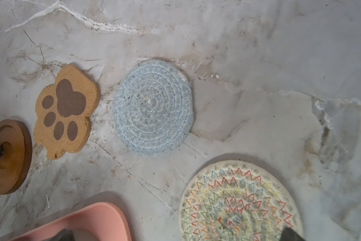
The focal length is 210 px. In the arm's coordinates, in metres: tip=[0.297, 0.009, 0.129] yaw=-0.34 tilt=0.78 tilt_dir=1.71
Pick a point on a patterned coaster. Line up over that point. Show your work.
Patterned coaster: at (235, 223)
Spot straight below the gripper: (227, 203)
Offset right in the image ~ 0.006 m
Offset up in the image ~ -0.016 m
Image right, in the arm's axes = (cos(yaw), sin(yaw)) = (cos(-0.34), sin(-0.34)) = (0.943, -0.333)
Image up, in the arm's axes = (-sin(yaw), cos(yaw)) = (0.333, 0.943)
Move = offset right * image right + offset up * image up = 0.006 * (0.943, -0.333) + (-0.016) * (0.333, 0.943) = (0.000, -0.017) m
Goal = tip + move = (0.297, 0.009) + (0.000, -0.017) = (0.297, -0.008) m
Distance to move = sqrt(0.000**2 + (-0.017)**2) = 0.017 m
Lined up already (within 0.02 m)? 0.017 < 0.02, so yes
